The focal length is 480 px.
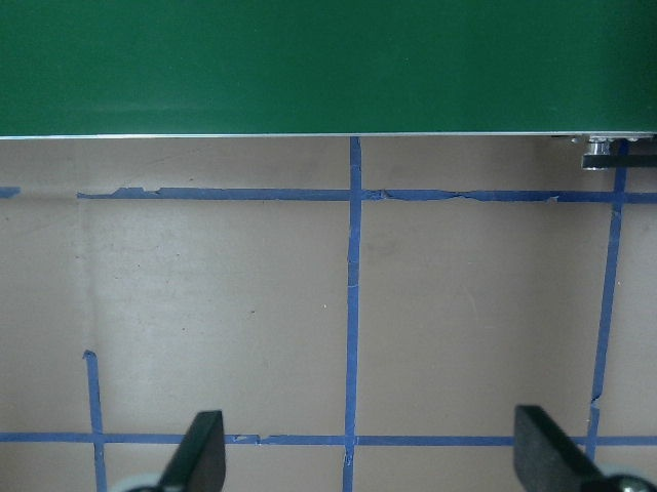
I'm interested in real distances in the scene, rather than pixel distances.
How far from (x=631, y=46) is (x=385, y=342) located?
0.31 metres

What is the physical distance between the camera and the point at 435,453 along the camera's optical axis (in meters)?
0.47

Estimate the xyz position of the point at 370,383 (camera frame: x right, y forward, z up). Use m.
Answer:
(0.038, 0.456, -0.132)

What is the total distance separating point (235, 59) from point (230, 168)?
4.16 inches

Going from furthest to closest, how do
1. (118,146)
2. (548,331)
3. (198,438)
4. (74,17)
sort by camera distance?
(548,331) > (118,146) > (74,17) > (198,438)

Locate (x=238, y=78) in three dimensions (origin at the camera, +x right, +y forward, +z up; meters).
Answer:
(-0.066, 0.345, 0.121)

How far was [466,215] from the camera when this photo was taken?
1.416ft

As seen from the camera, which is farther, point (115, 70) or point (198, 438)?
point (115, 70)

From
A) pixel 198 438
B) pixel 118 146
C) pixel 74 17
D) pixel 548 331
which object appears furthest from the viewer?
pixel 548 331

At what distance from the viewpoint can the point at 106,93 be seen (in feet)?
1.13

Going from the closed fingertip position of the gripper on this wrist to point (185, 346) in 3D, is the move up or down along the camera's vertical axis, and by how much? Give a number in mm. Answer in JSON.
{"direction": "down", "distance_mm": 37}

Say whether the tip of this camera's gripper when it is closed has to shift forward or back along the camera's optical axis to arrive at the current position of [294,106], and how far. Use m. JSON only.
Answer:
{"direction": "forward", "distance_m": 0.187}

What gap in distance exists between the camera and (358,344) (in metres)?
0.45

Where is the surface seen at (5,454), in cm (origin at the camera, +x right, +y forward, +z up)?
(-32.0, 46.5, -20.6)

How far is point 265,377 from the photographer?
45.5 centimetres

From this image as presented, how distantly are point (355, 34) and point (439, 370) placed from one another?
0.30 metres

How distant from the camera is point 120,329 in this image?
446 mm

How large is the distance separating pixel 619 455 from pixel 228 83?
0.50 meters

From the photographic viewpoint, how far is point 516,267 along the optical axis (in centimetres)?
43.9

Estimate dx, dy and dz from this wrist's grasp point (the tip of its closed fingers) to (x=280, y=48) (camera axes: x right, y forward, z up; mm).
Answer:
(-47, 182, 199)

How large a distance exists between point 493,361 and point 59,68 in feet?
1.44

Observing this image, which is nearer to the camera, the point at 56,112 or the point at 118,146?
the point at 56,112

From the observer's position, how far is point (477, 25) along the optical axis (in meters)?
0.34

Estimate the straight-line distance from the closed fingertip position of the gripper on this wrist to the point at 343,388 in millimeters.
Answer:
307

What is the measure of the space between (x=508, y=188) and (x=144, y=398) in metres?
0.39

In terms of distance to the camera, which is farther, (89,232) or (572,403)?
(572,403)

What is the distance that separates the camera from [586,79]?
13.57 inches
